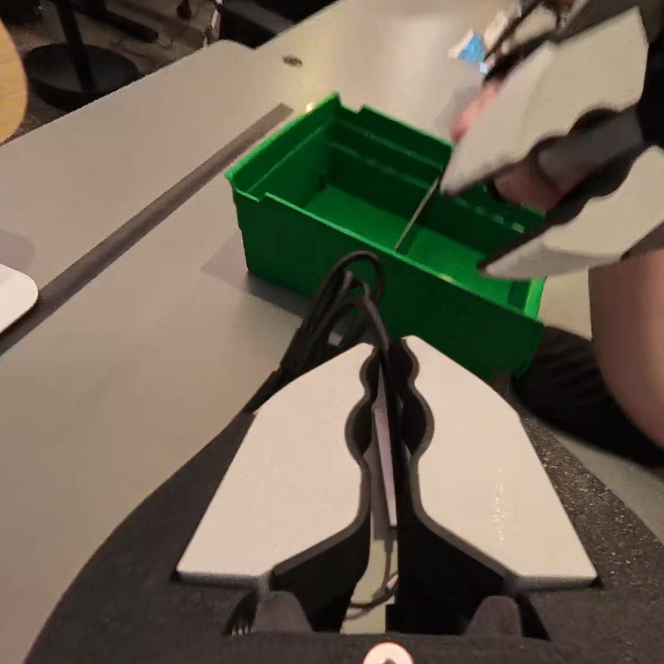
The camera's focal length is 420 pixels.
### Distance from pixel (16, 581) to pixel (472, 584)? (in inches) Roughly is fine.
I'd say 12 in.

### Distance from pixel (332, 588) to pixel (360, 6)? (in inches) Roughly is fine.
I'd say 52 in.

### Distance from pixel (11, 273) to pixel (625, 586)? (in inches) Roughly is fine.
I'd say 18 in.

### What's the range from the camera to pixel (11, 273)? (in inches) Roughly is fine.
It's 16 in away.

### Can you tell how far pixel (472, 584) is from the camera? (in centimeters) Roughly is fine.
That's 6 cm.

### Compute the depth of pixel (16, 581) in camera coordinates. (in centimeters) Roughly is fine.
Estimated at 26 cm.

